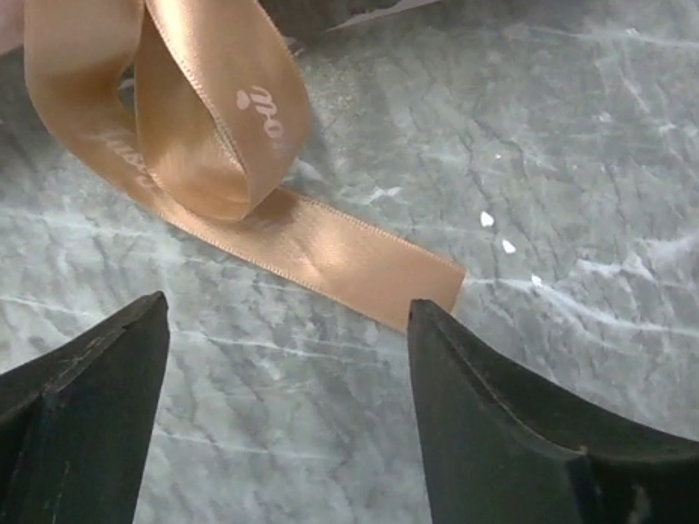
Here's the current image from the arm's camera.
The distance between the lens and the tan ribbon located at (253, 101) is 148 millimetres.
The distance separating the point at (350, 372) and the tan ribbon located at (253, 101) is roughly 97 millimetres.
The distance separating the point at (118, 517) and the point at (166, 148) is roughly 107 millimetres.
